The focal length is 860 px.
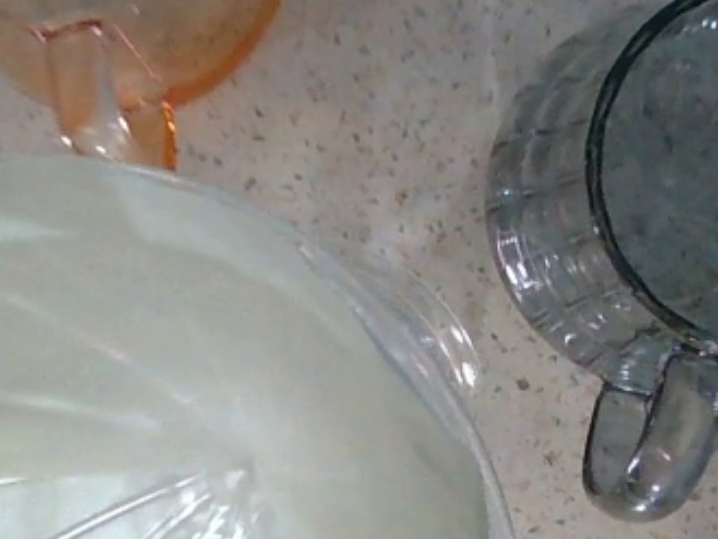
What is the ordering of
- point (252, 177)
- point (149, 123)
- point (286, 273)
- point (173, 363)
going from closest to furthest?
1. point (286, 273)
2. point (173, 363)
3. point (149, 123)
4. point (252, 177)

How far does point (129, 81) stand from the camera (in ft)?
0.897

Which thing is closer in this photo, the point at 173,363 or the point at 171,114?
the point at 173,363

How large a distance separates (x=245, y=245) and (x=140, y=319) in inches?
1.26

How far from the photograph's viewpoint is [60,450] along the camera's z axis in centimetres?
14.0

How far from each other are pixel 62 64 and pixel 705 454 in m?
0.166

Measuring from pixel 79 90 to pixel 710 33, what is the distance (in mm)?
178

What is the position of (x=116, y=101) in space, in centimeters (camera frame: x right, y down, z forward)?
(-5.5, -3.8, 20.1)

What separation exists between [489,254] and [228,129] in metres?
0.090

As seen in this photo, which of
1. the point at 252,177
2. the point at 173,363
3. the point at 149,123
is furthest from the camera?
the point at 252,177

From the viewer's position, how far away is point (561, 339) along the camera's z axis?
239mm

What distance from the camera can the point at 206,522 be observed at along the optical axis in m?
0.158

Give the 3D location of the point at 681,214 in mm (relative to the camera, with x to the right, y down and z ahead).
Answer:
(97, -16, 252)

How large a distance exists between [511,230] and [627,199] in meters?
0.048

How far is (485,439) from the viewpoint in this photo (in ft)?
0.852

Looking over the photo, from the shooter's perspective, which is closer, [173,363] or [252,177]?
[173,363]

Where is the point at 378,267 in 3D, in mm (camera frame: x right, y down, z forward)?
(6, -1, 264)

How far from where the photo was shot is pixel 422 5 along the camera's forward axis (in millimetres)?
262

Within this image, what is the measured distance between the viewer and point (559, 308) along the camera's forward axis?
0.230 m

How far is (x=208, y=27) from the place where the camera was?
0.886 ft

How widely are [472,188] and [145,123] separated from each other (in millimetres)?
97

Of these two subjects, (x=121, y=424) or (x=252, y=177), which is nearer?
(x=121, y=424)

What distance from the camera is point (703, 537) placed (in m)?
0.252
